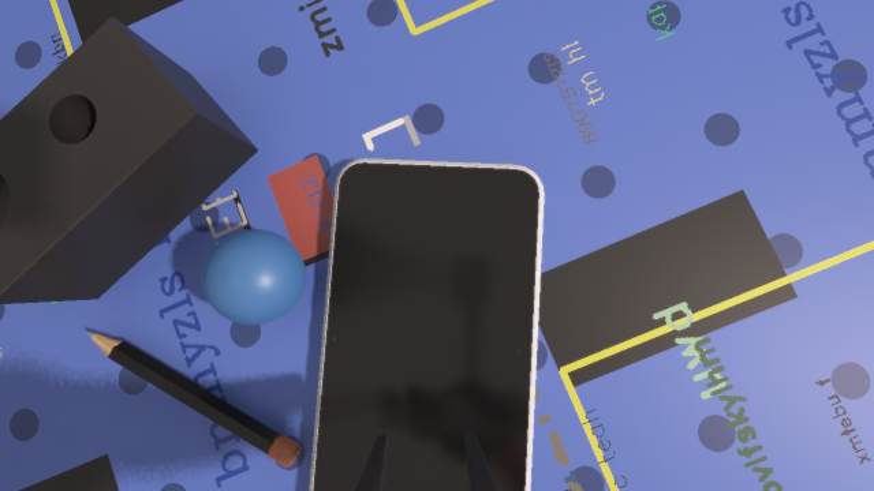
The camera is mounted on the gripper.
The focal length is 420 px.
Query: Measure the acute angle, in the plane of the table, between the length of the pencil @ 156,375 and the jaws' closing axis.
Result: 28 deg.
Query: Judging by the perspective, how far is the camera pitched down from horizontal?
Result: 84 deg.
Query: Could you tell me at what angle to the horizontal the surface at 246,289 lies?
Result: 23 deg.
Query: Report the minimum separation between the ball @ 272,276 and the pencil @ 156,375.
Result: 3.3 cm.
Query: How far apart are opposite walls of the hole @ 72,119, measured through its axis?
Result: 1.6 cm.
